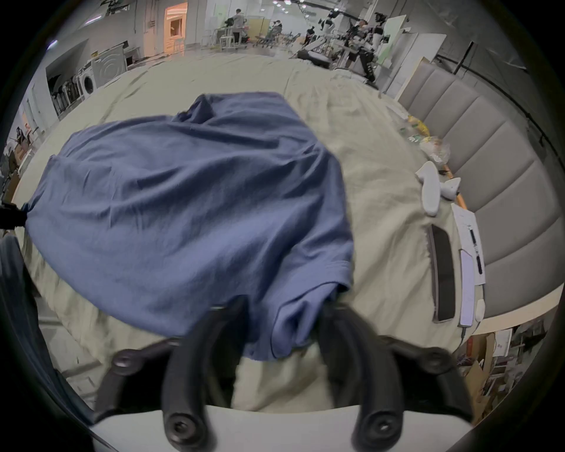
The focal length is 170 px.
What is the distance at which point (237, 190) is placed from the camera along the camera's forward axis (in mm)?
211

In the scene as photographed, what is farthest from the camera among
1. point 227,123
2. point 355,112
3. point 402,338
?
point 355,112

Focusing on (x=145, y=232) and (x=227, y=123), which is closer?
(x=145, y=232)

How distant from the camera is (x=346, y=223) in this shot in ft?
0.733

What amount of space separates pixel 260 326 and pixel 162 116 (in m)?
0.449

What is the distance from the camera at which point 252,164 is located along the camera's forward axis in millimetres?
216

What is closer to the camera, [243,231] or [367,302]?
[367,302]

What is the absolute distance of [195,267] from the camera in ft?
0.529

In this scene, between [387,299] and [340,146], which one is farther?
[340,146]

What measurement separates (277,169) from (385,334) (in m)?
0.249

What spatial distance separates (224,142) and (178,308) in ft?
0.881

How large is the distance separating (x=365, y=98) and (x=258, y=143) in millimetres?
501

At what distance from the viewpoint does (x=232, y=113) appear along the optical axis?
0.285 m

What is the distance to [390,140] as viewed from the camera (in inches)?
12.35

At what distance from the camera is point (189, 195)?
0.197 m

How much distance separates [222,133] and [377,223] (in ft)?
0.955

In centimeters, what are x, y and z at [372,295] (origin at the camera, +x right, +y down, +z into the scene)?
(9.4, 7.4, 15.1)

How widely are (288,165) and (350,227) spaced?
0.125 m

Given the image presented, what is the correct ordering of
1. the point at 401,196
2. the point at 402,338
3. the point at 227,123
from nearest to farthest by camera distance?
the point at 402,338 → the point at 401,196 → the point at 227,123

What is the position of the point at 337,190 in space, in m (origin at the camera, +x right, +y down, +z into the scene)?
(0.084, -0.055, 0.243)

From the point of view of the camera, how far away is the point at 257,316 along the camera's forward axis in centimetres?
16.0

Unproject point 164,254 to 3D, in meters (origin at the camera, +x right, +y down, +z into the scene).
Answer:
(-0.145, 0.035, 0.170)

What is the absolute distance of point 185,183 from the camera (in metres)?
0.192
